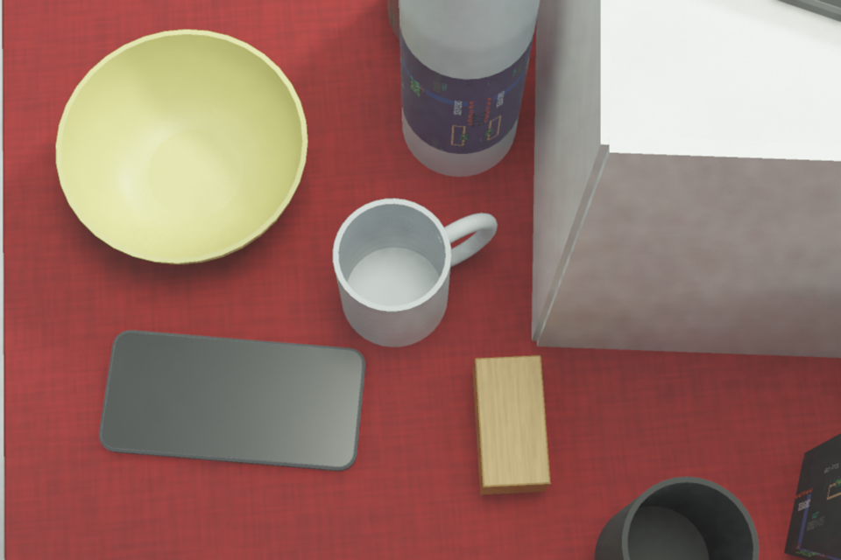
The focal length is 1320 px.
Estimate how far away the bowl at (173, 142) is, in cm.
82.6
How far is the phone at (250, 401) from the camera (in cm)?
82.0
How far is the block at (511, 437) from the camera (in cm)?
78.2
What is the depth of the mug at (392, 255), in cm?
77.3
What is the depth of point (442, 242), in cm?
77.0
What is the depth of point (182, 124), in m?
0.87
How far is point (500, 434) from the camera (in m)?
0.78
